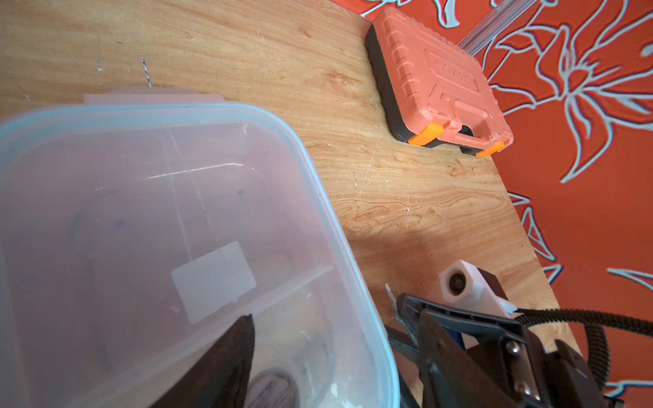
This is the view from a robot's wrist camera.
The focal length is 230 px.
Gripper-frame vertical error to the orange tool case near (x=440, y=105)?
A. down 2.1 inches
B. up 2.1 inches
B
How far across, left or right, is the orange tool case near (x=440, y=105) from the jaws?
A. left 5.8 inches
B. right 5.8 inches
B
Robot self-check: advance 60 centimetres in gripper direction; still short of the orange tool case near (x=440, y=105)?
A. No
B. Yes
A
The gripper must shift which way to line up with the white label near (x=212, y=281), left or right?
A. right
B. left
B
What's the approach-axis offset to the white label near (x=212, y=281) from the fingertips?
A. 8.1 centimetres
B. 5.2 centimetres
B
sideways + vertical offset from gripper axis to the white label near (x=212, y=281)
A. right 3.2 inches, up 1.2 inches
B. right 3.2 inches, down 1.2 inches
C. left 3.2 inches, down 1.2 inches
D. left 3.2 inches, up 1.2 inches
C
